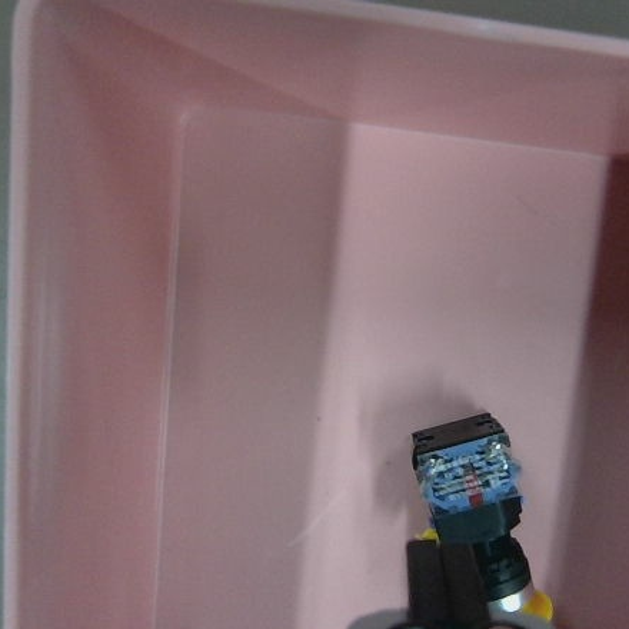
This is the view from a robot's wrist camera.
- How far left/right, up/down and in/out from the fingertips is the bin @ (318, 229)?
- left 0.039 meters, up 0.091 meters, forward 0.093 meters
